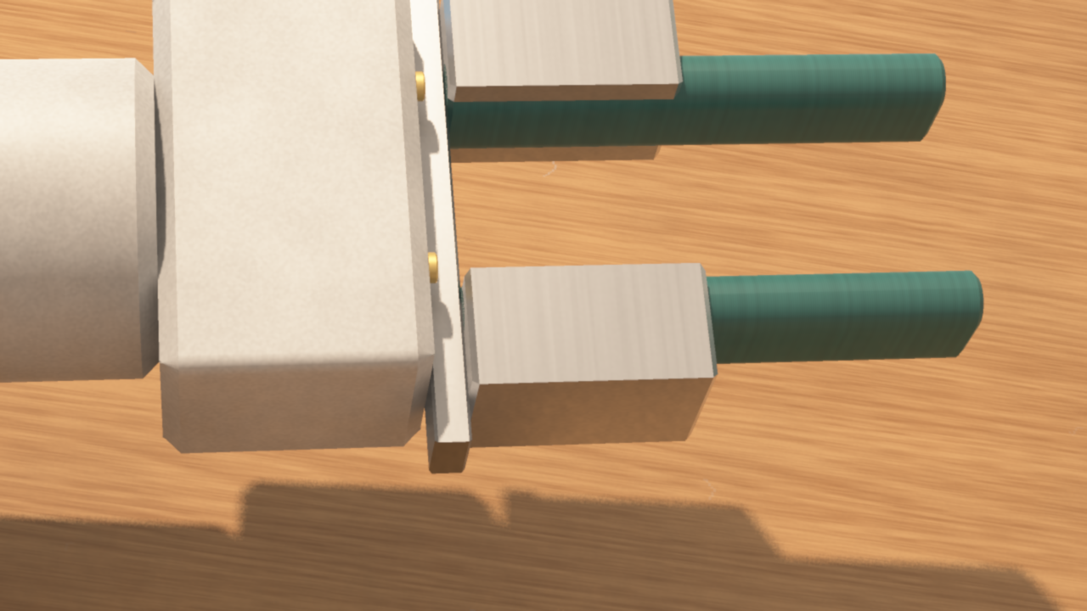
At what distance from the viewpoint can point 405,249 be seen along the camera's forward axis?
16.04 inches

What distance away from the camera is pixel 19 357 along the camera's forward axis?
0.41 meters

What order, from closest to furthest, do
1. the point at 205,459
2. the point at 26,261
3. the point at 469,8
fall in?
the point at 26,261
the point at 469,8
the point at 205,459

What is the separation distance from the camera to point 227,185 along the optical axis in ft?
1.34

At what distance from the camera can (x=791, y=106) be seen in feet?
1.45

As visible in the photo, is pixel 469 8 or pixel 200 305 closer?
pixel 200 305

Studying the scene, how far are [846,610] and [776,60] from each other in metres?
0.12

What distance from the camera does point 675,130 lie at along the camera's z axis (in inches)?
17.53

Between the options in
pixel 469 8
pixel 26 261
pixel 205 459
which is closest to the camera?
pixel 26 261

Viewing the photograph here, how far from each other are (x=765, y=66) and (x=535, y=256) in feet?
0.44

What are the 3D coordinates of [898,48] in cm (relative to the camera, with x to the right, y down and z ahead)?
(9.2, -6.7, 66.0)

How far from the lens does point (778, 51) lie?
25.57 inches

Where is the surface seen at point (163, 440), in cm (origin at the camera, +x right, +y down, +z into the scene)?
(-7.5, 2.7, 49.8)

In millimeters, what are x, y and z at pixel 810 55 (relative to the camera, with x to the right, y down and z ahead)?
(47, -44, 444)

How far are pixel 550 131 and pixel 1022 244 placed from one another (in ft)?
0.64

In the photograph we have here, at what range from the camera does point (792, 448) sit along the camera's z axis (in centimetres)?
52.7

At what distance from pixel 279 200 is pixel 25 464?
0.11 m

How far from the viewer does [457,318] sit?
1.365ft

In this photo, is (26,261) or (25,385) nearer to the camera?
(26,261)

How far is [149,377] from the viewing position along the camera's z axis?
0.51 m

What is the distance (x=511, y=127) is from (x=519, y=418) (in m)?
0.05

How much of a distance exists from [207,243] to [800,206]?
8.84 inches
